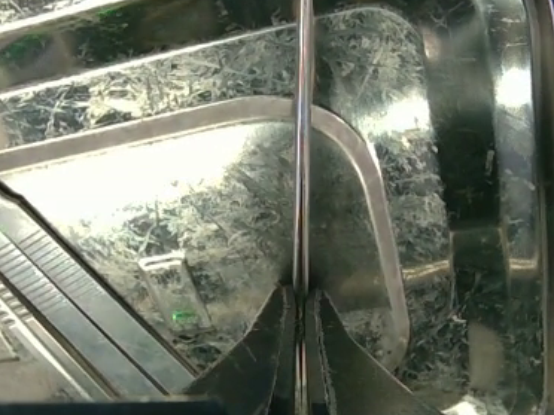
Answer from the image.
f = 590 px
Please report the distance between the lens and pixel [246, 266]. Approximately 146 mm.
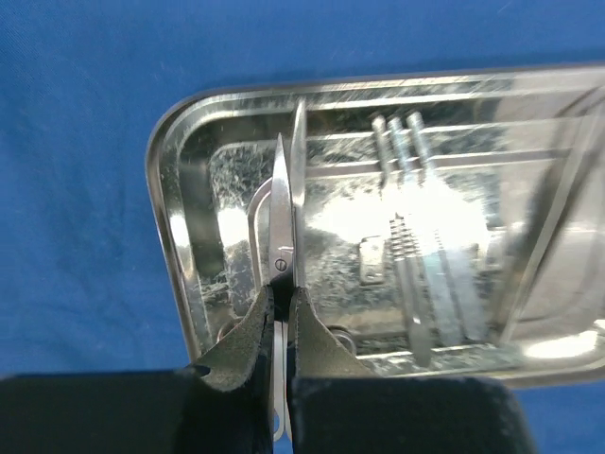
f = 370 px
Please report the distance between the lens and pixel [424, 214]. Approximately 169 mm.
